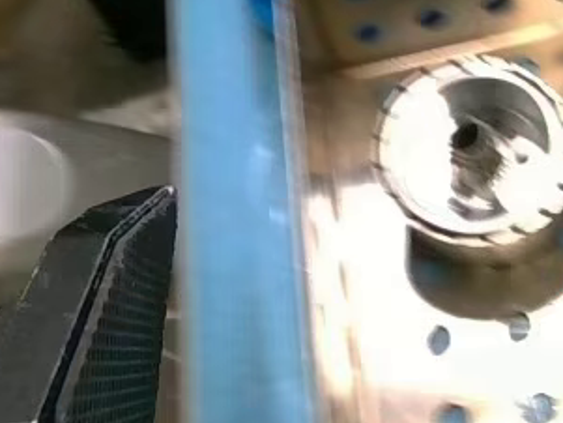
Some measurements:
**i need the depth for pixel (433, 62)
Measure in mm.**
About 164 millimeters from the camera.

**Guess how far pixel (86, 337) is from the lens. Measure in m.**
Approximately 0.070 meters.

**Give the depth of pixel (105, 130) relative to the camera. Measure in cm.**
Depth: 38.7 centimeters.

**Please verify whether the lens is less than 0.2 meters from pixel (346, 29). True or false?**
true

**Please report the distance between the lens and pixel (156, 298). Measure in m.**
That's 0.091 meters.

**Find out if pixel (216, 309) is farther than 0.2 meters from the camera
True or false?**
false

